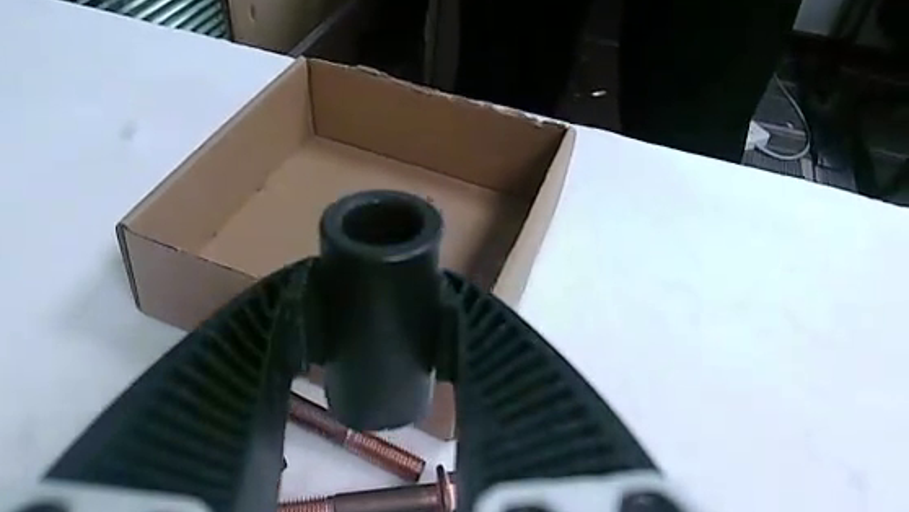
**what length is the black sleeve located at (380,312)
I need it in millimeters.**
Somewhere around 45 millimeters.

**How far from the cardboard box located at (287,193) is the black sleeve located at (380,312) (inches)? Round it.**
Around 11 inches.

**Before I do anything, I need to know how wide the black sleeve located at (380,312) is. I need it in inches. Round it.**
Looks like 1 inch.

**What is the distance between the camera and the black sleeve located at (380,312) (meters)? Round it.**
Around 0.12 meters.

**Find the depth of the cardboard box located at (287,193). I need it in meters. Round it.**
Looks like 0.39 meters.

